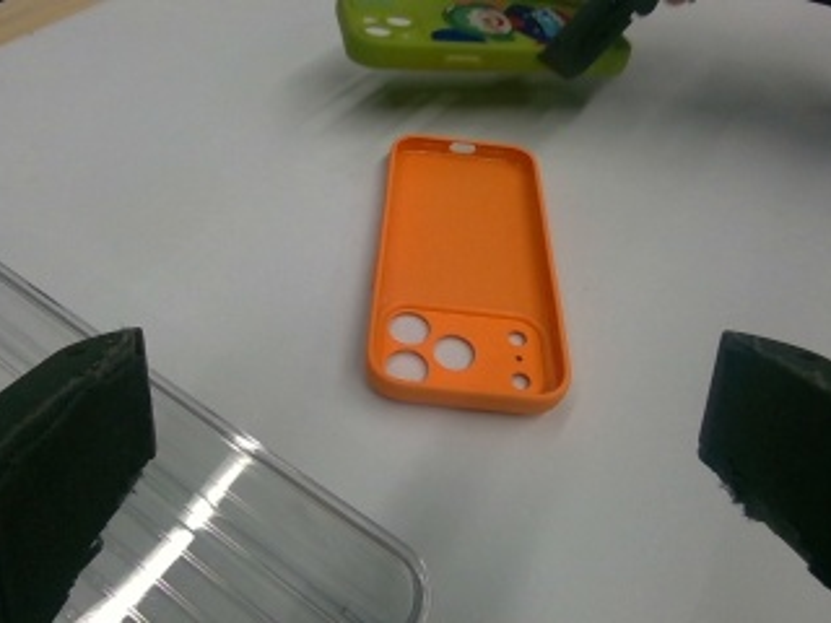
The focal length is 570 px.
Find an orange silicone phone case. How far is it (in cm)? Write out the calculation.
Location: (471, 266)
Edges: (376, 265), (556, 283)
Apparent size = √((556 − 376)² + (283 − 265)²) = 181 px
Physical size ≈ 7.8 cm
Distance = focal length × physical size / apparent size = 570 × 7.8 / 181 = 24.6 cm
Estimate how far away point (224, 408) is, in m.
0.203
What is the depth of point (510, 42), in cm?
28.6
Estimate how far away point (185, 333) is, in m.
0.223
